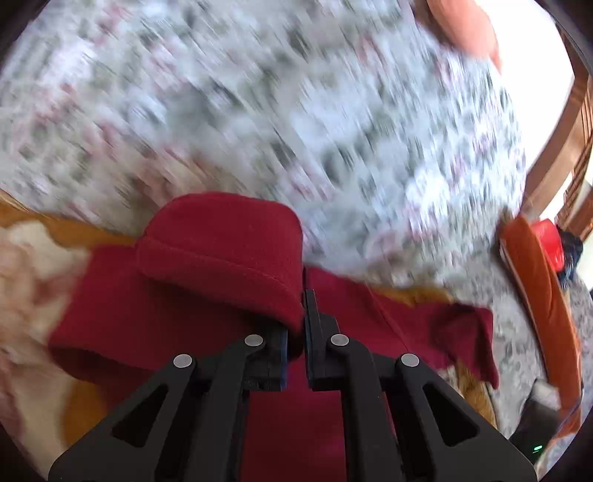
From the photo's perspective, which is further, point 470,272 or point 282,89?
point 470,272

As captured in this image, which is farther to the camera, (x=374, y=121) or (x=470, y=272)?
(x=470, y=272)

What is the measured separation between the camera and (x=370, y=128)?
27.4 cm

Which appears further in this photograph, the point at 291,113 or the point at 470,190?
the point at 470,190

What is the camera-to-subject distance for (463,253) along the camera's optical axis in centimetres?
39.6

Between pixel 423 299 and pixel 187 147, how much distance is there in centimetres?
47.1

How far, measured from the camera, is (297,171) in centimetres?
26.3

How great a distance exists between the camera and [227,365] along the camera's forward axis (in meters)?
0.063

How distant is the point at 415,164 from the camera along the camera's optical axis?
1.022 ft

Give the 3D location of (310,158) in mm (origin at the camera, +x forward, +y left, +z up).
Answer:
(264, -20, 102)

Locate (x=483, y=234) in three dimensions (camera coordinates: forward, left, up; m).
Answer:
(0.403, -0.452, 0.019)

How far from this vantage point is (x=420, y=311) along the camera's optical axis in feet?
1.142

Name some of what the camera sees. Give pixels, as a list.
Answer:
- orange cushion [537, 296]

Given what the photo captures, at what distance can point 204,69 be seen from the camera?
194 mm

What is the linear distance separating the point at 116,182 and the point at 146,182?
4.2 centimetres

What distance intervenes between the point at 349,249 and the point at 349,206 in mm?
62

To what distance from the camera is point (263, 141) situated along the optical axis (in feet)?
0.790

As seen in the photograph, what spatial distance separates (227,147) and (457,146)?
39.1 centimetres
